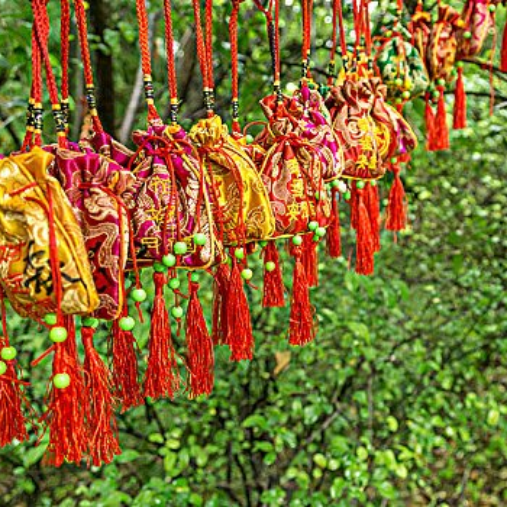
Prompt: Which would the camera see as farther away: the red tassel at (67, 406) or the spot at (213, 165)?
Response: the spot at (213, 165)

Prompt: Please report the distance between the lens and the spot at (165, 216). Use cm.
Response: about 51.5 centimeters

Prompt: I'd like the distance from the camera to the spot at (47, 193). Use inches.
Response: about 17.5 inches

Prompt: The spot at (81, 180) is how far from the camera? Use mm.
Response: about 476 millimeters

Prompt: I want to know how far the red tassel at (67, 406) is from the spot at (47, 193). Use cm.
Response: about 13.7 centimeters

